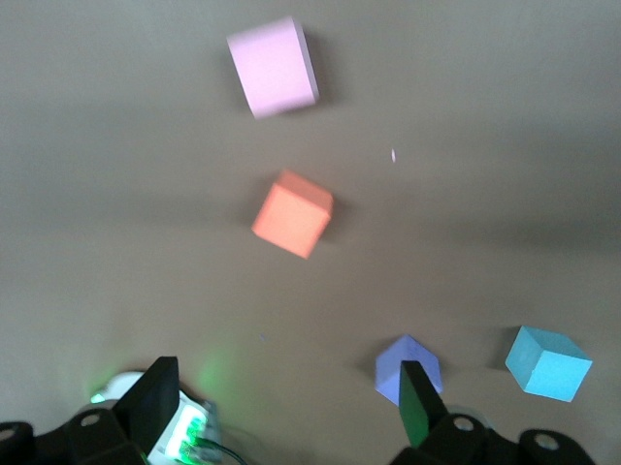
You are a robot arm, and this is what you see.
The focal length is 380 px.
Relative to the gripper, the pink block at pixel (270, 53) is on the left.
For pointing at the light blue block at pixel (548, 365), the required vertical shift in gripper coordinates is down.
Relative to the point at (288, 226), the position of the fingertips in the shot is lower.
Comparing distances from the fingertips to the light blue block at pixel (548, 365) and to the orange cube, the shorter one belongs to the orange cube.
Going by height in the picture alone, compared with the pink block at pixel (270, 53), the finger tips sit lower.
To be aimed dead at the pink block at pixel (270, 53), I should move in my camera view up.
